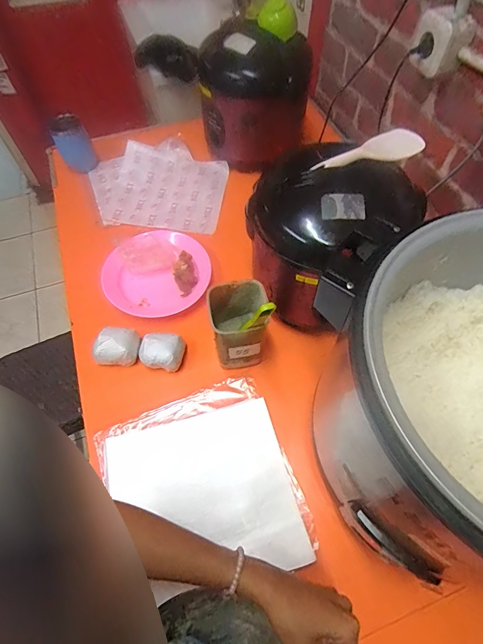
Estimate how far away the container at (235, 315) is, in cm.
60.2
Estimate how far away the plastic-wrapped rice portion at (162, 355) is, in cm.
63.3
